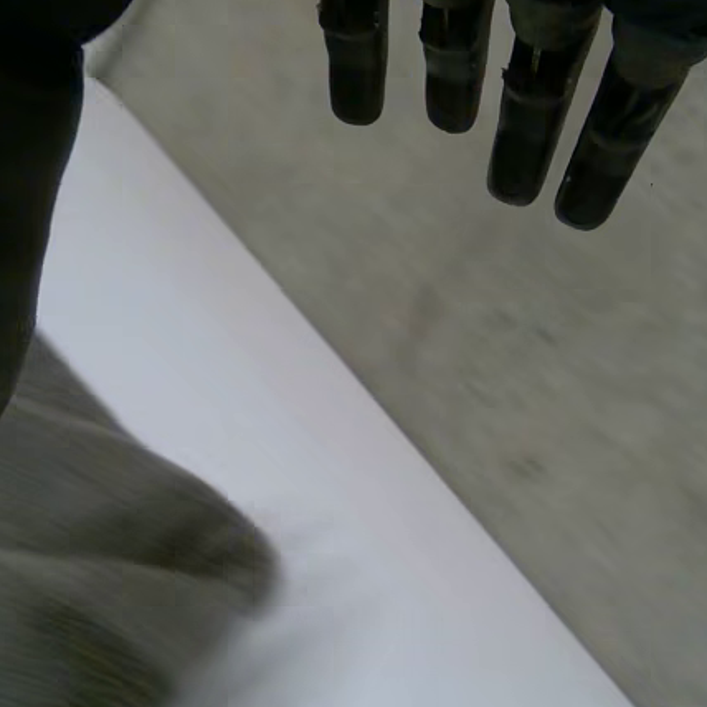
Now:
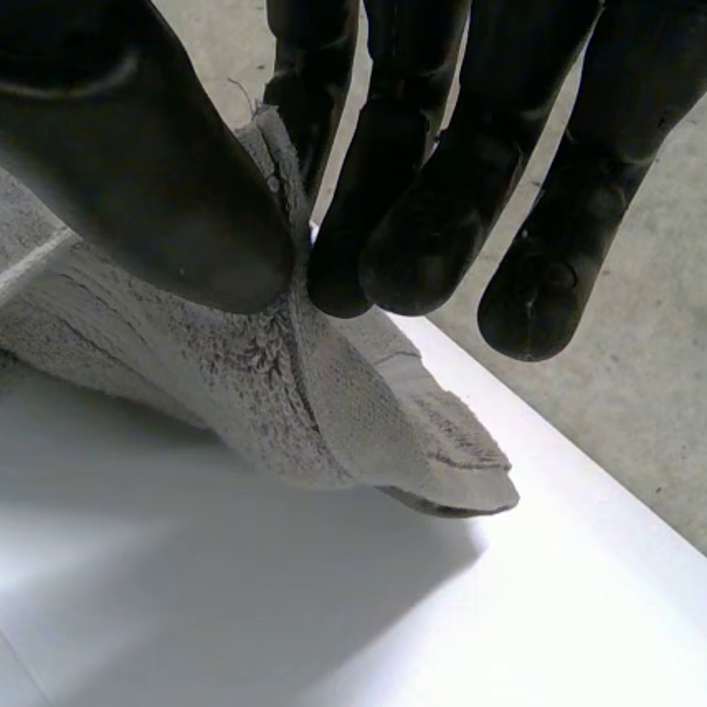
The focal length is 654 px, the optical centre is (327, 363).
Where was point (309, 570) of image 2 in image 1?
out of view
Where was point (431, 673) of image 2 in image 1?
out of view
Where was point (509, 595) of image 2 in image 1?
out of view
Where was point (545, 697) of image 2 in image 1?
out of view
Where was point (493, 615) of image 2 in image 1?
out of view
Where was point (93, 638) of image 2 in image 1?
out of view
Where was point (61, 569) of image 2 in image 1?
out of view
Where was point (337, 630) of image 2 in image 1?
out of view
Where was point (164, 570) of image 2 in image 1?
out of view
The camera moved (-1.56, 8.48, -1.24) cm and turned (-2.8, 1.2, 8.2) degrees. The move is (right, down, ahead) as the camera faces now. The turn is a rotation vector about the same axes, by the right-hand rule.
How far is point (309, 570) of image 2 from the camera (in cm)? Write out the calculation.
Match in image 1: out of view, so can't triangulate
Depth by eye ≈ 25.4 cm
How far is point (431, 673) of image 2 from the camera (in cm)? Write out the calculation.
Match in image 1: out of view, so can't triangulate
Depth by eye ≈ 24.8 cm
